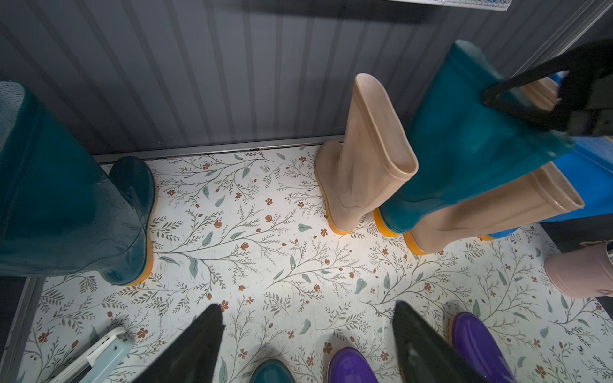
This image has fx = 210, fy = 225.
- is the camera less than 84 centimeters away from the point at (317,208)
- Yes.
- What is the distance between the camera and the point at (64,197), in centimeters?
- Approximately 21.9 centimeters.
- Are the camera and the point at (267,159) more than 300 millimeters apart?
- Yes.
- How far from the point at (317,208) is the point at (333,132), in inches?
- About 10.0 inches, straight-line.
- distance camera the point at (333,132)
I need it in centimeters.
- Around 64.7 centimeters.
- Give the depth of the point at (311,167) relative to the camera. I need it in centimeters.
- Close to 55.5 centimeters.
